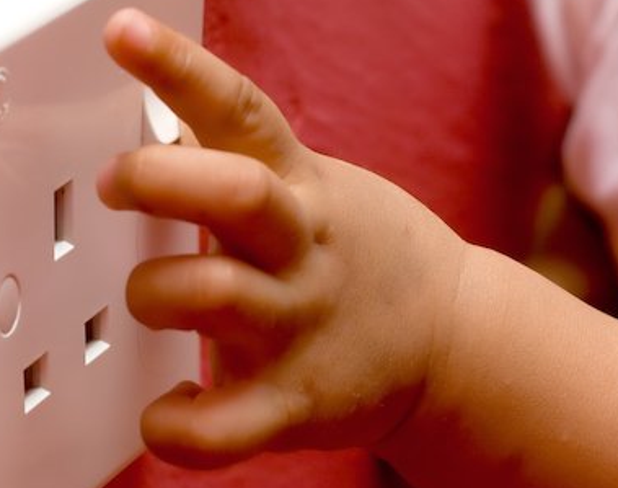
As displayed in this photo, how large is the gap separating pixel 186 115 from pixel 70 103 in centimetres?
4

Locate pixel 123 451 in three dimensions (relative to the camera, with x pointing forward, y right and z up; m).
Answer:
(0.46, -0.05, -0.05)

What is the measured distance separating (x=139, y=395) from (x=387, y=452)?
67 mm

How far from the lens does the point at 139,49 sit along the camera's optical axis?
1.15 feet

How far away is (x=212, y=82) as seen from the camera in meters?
0.36

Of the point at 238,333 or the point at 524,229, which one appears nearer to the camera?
the point at 238,333

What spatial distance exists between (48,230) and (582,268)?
1.30 ft

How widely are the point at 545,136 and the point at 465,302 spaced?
36cm

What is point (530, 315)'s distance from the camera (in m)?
0.42

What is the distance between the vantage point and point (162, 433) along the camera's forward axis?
0.38 m

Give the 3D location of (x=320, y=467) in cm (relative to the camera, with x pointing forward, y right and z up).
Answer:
(60, 0, -7)

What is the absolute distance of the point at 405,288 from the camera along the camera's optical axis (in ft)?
1.32

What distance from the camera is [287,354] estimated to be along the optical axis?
386mm

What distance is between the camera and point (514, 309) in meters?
0.42

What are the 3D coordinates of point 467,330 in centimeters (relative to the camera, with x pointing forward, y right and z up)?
(42, 4, -2)

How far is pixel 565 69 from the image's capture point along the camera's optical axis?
740 millimetres

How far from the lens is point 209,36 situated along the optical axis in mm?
486

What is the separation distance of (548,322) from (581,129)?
1.05 ft

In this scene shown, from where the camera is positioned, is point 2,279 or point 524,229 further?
point 524,229

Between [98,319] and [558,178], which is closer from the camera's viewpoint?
[98,319]

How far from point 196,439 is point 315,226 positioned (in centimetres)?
5
